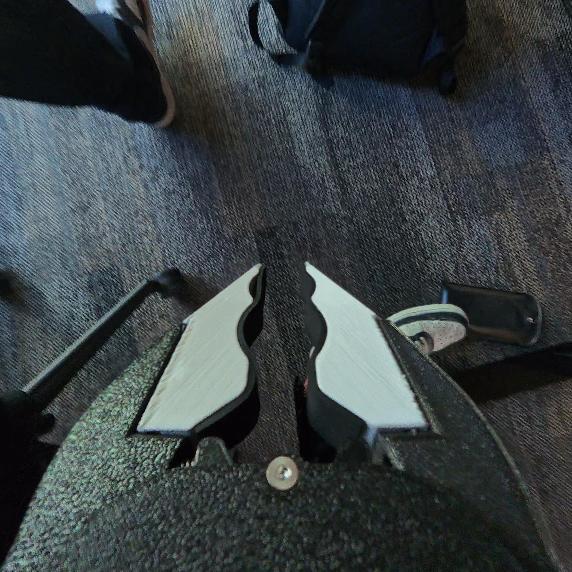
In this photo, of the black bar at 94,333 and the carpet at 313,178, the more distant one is the carpet.
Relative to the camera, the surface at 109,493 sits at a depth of 51 millimeters.
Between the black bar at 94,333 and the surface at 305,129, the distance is 606 millimeters.
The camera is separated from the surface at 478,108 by 659 millimeters.
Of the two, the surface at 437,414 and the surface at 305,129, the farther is the surface at 305,129.
